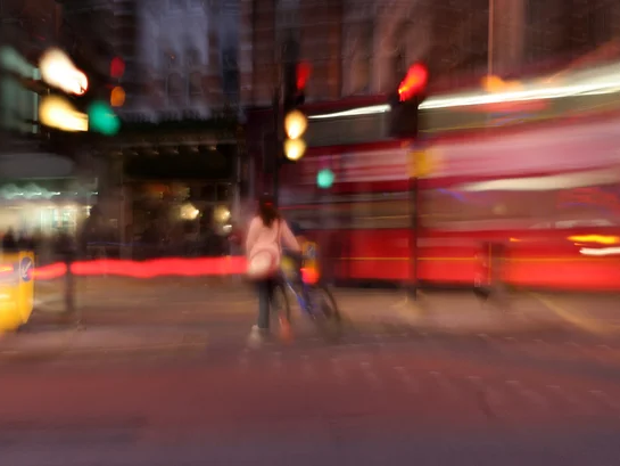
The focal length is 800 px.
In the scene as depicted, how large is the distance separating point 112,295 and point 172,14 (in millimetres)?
18031

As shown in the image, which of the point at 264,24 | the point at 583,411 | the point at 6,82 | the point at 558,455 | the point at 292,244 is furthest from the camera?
the point at 264,24

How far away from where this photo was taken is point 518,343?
30.5 feet

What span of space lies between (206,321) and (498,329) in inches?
163

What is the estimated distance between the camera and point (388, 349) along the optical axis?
8915 millimetres

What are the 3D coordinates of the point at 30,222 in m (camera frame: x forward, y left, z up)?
(24.67, 8.68, 0.32)

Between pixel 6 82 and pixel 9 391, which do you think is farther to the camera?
pixel 6 82

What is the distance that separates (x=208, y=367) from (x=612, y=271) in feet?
25.0

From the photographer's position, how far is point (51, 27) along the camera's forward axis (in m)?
20.5

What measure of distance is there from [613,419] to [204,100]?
25861mm

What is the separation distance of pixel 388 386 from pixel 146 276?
53.6 ft

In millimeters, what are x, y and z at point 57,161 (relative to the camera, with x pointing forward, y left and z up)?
(8576, 2723, 773)

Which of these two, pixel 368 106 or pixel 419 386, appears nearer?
pixel 419 386

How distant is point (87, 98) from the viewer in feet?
28.1

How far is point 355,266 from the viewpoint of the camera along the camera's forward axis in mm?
15751

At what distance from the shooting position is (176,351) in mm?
8897

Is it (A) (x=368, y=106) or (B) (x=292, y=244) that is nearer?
(B) (x=292, y=244)

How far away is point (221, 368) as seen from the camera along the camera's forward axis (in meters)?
7.83

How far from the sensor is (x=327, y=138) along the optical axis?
15891 millimetres

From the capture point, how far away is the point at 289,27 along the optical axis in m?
27.7

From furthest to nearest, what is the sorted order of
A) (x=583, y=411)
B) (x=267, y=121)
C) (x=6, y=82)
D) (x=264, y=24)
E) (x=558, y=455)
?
(x=264, y=24) > (x=6, y=82) > (x=267, y=121) > (x=583, y=411) > (x=558, y=455)

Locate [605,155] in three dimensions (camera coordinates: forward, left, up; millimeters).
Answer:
(12691, -4716, 1233)

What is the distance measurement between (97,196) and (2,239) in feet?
6.91
